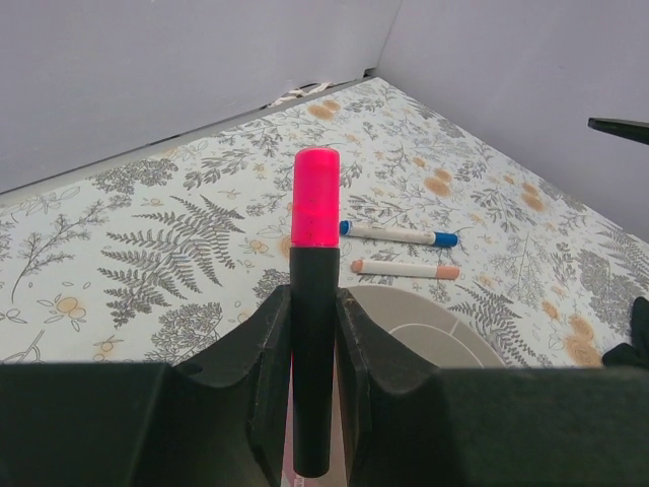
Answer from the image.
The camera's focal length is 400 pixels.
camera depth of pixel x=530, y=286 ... 18.0 in
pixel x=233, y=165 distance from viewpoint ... 17.1 in
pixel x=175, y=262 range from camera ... 12.7 in
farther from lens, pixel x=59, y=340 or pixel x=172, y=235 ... Pixel x=172, y=235
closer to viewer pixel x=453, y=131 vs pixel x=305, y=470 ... Pixel x=305, y=470
